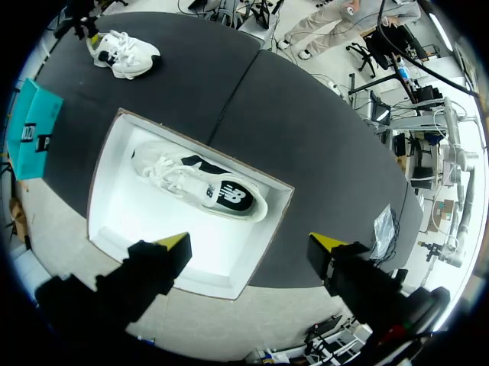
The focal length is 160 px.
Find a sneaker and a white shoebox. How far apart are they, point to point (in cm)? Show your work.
Sneaker: pixel (173, 168), depth ≈ 25.9 cm
White shoebox: pixel (130, 211), depth ≈ 30.8 cm
Gap across the image ≈ 18.3 cm
Depth gap = 30.8 − 25.9 = 4.9 cm
Total distance = √(gap across the image² + depth gap²) = √(18.3² + 4.9²) = 18.9 cm
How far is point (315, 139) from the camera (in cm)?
43.1
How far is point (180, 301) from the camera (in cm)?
112.2
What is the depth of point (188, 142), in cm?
26.3
